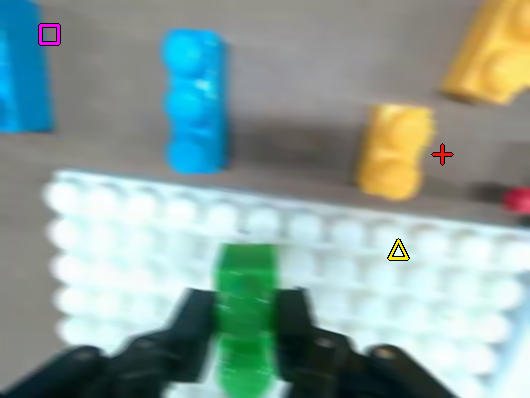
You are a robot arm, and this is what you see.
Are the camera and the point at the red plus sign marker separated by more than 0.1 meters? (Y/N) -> Y
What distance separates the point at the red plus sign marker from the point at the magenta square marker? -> 0.32 meters
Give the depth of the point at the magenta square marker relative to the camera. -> 0.25 meters
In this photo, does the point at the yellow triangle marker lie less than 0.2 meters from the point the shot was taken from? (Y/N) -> N
